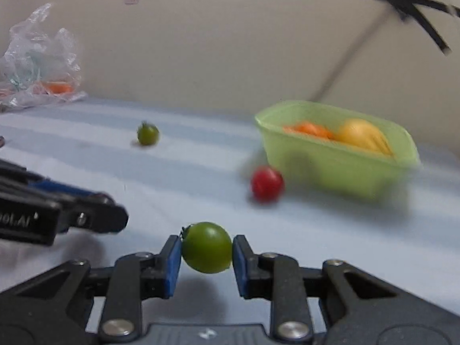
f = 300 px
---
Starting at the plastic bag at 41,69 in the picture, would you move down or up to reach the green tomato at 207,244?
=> down
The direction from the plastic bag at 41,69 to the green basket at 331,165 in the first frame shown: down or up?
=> down
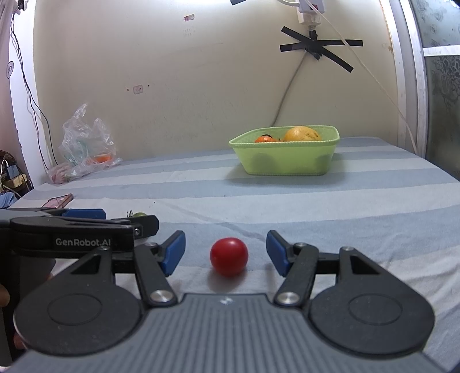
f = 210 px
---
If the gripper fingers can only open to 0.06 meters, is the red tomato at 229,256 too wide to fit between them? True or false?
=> false
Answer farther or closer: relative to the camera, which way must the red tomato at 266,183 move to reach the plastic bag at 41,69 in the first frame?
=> farther
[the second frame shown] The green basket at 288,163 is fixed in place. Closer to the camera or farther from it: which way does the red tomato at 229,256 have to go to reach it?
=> farther
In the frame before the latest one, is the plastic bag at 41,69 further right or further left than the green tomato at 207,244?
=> left
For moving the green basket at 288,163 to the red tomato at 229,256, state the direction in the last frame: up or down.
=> down
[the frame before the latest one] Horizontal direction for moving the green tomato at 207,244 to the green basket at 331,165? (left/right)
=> right
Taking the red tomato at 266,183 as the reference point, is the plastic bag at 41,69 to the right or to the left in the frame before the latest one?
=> left
